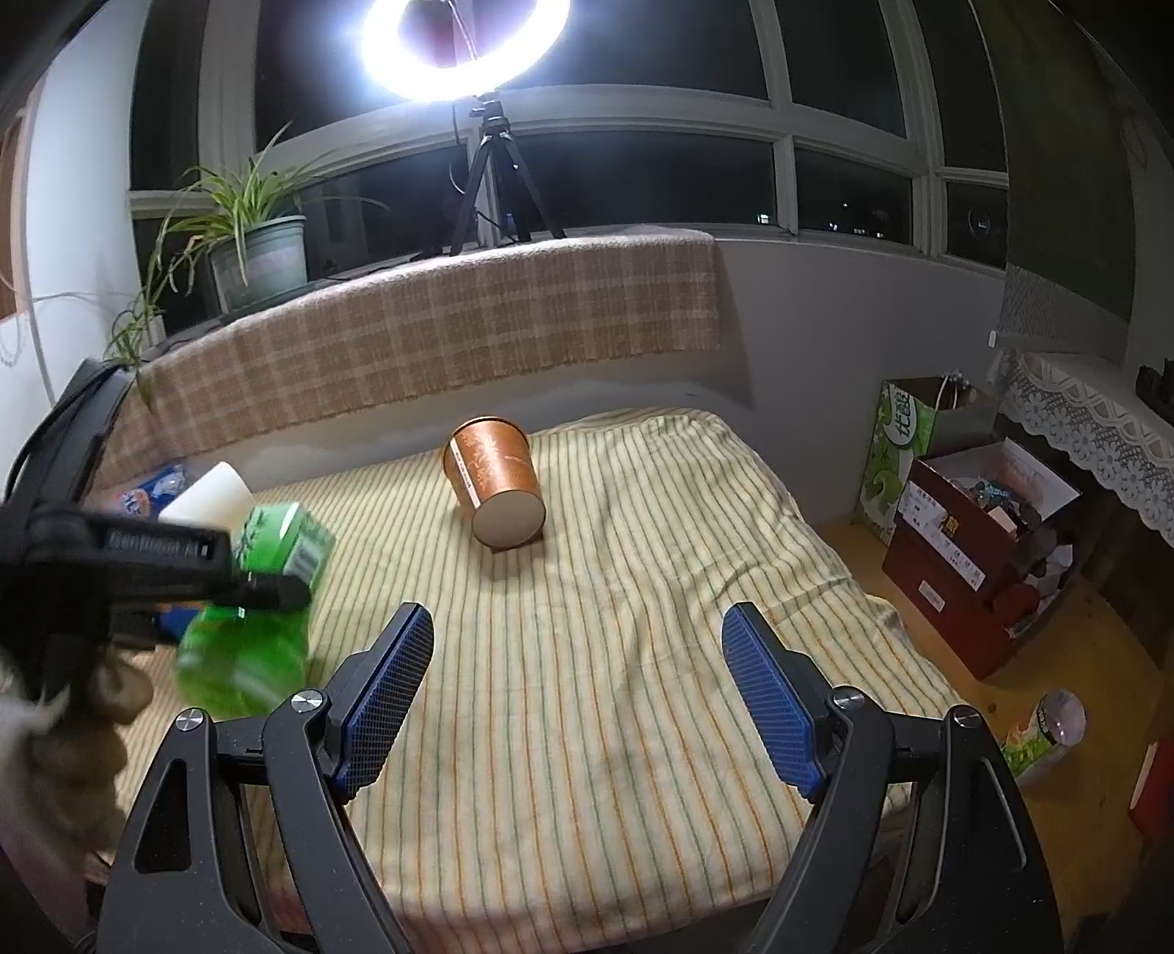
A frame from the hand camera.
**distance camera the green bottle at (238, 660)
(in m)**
about 0.134 meters

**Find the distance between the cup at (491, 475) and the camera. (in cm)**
about 29.4 centimeters

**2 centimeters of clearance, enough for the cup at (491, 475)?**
no

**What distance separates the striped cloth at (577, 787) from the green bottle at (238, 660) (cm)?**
about 15.2 centimeters

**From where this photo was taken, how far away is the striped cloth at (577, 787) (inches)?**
about 6.4 inches

